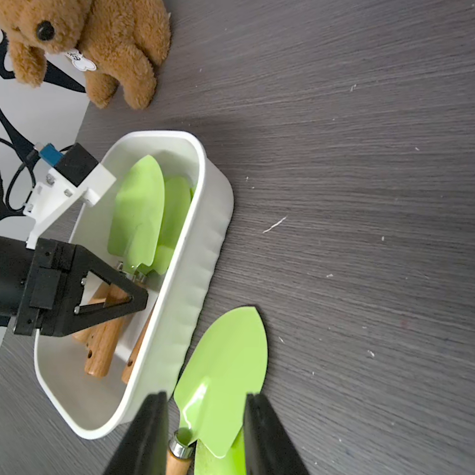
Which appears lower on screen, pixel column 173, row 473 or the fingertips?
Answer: pixel column 173, row 473
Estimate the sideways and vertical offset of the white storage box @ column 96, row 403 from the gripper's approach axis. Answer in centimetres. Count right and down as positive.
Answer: -10.2, 17.5
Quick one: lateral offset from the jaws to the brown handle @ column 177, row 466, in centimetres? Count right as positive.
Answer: -2.6
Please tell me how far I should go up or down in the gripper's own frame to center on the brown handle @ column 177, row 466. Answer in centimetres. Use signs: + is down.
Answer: 17.1
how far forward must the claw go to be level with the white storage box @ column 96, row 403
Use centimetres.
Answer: 12.9
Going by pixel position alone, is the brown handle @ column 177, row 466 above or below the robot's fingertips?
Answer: below
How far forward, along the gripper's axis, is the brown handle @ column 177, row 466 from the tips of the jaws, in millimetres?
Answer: 79
